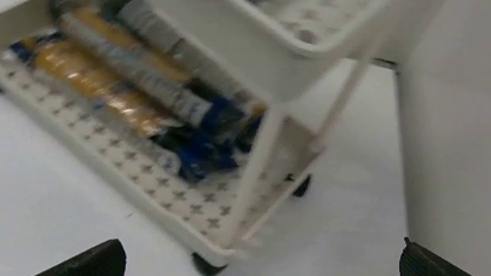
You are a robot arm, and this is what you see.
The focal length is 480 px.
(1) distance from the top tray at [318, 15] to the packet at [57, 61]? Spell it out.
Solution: Thirty-four centimetres
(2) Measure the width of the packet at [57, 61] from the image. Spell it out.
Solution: Five centimetres
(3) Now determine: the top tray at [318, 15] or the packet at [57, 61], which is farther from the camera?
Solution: The packet
